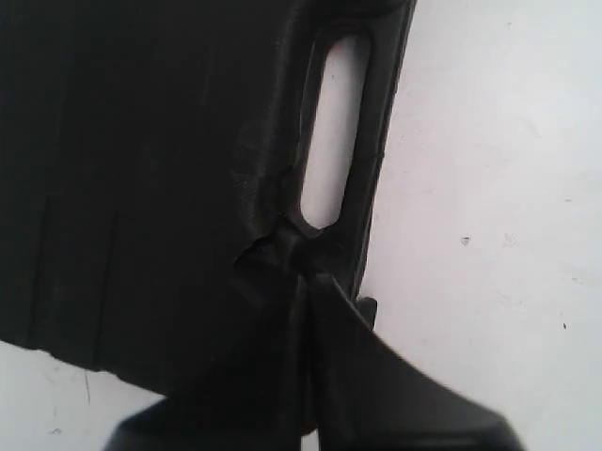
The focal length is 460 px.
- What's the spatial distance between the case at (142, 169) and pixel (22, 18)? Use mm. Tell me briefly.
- 98mm
